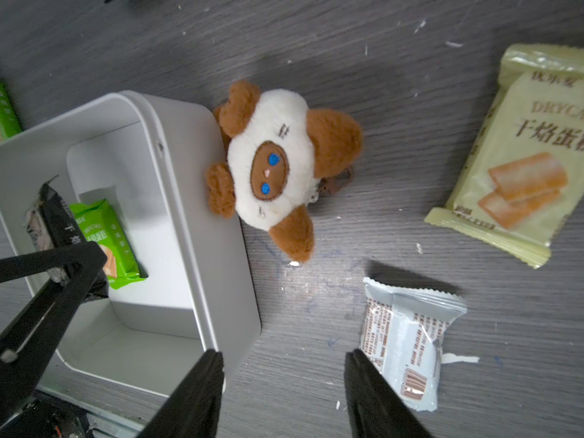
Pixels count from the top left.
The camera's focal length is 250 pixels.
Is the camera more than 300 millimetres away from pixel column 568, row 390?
no

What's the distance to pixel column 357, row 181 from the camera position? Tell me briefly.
Maybe 150 millimetres.

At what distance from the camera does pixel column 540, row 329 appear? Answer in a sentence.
The camera is 134 millimetres from pixel column 540, row 329.

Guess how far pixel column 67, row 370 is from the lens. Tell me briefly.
Roughly 365 millimetres from the viewpoint.

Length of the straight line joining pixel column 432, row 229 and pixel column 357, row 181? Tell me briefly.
Best guess: 49 millimetres.

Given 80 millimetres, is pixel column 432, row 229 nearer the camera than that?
no

